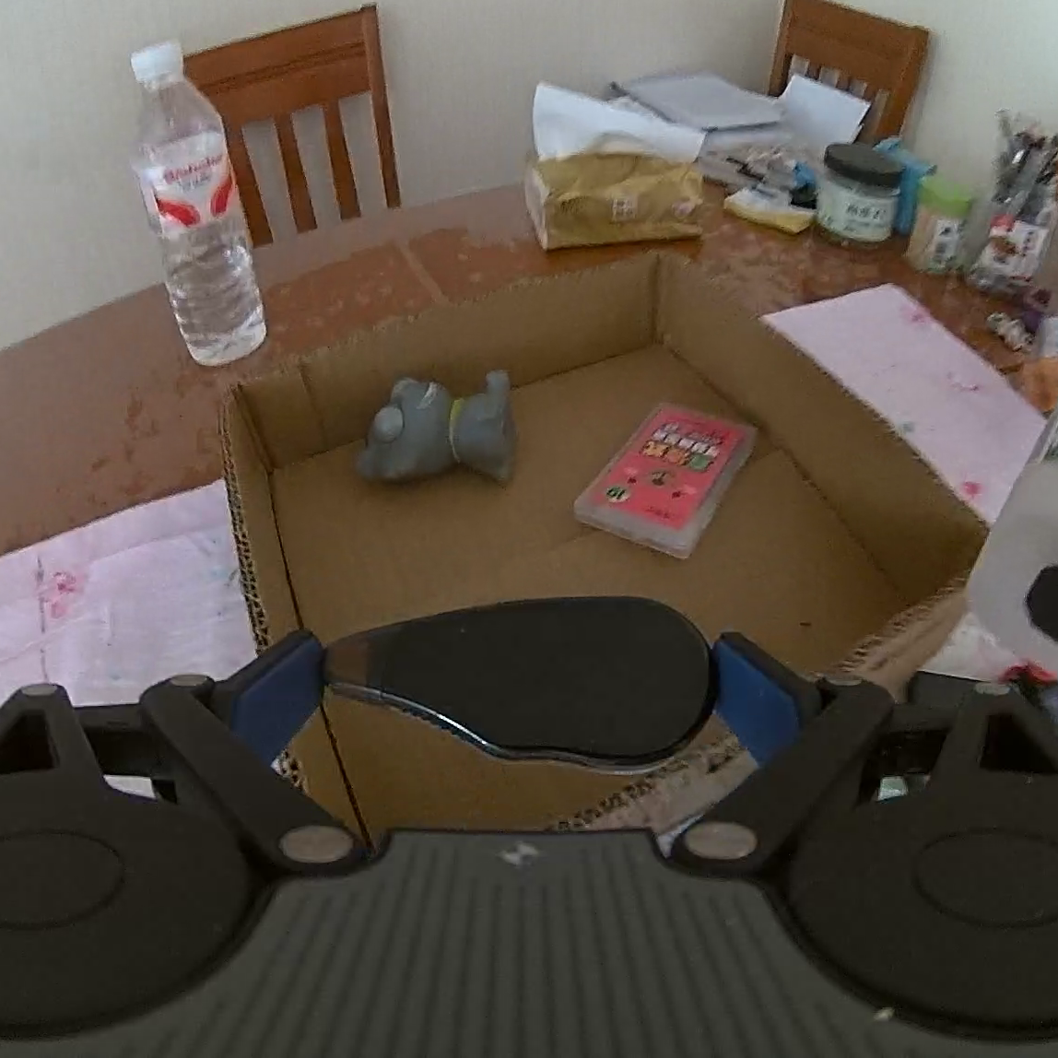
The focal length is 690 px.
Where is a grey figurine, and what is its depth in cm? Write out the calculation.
Position in the image: (426, 431)
Edges: (370, 425), (514, 427)
Size in pixels = sqrt((514 - 370)**2 + (427 - 425)**2) = 144 px
True size ~ 6.5 cm
Distance from the camera = focal length * true size / size in pixels = 690 * 6.5 / 144 = 31.1 cm
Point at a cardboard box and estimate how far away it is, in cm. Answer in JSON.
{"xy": [836, 531], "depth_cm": 29.0}
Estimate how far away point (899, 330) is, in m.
0.42
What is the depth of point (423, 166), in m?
1.20
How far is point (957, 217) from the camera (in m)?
0.45
